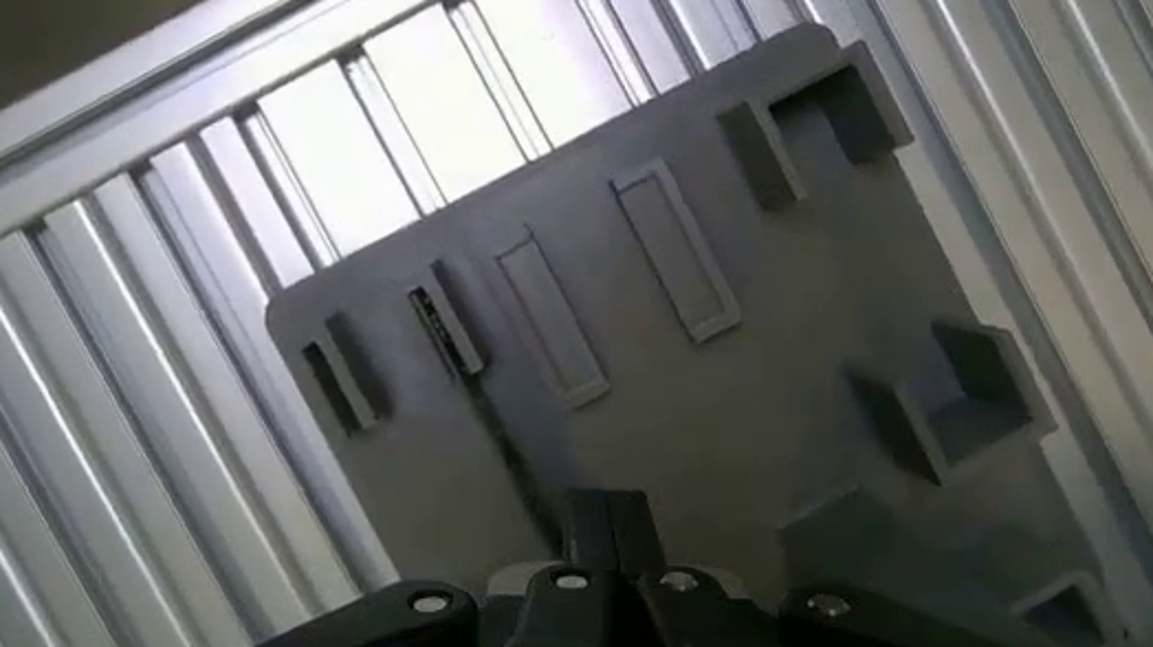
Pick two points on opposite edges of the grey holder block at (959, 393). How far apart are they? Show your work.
True size ≈ 4.8 cm
Edges: (879, 434), (1023, 362)
Size in the image = √((1023 - 879)² + (434 - 362)²) = 161 px
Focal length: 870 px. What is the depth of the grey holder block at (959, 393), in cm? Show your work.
Depth = focal length · true size / size in the image = 870 · 4.8 / 161 = 25.9 cm
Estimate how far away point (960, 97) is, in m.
0.290
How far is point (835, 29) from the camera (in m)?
0.288
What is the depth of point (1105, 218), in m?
0.292
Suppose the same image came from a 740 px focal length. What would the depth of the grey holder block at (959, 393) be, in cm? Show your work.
Depth = focal length · true size / size in the image = 740 · 4.8 / 161 = 22.1 cm
